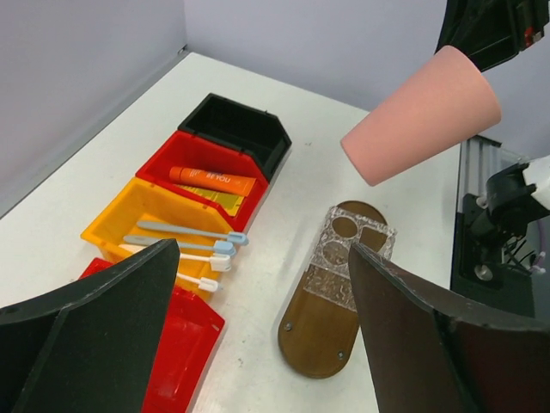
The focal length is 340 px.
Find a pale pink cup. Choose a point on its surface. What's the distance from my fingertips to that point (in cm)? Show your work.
Where the fingertips would meet: pixel (261, 249), depth ~ 14.9 cm
Pale pink cup: pixel (445, 103), depth ~ 29.3 cm
Forward = object depth - fingertip depth = 29.3 - 14.9 = 14.4 cm
Right of the fingertips ~ 15.6 cm
Down from the fingertips ~ -11.0 cm
Total distance = sqrt(forward**2 + right**2 + down**2) = sqrt(14.4**2 + 15.6**2 + (-11.0)**2) = 23.9 cm
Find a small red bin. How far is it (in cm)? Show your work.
Position in the image: (186, 150)
Opposite edges: (160, 148), (260, 202)
Size in the image = sqrt((260 - 160)**2 + (202 - 148)**2) = 114 px
Actual size ~ 18.7 cm
Depth = focal length * actual size / size in the image = 340 * 18.7 / 114 = 55.8 cm
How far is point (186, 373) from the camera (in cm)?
39.0
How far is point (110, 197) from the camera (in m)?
0.576
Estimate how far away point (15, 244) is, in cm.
50.4
